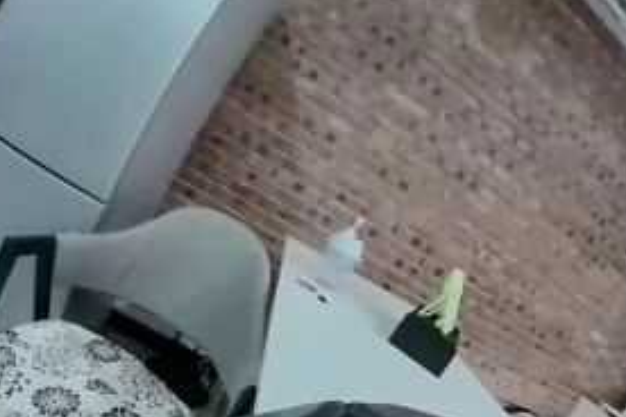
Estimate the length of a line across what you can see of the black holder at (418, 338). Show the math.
Actual span ≈ 13.6 cm
Opposite edges: (402, 322), (453, 356)
Span in the image = √((453 − 402)² + (356 − 322)²) = 61 px
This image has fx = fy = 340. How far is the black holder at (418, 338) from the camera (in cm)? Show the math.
Distance = focal length × actual span ÷ span in the image = 340 × 13.6 ÷ 61 = 75.8 cm
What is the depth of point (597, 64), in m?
1.447
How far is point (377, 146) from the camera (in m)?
1.364
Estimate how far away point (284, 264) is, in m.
0.871
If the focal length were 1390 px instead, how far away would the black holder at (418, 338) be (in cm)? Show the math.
Distance = focal length × actual span ÷ span in the image = 1390 × 13.6 ÷ 61 = 309.9 cm
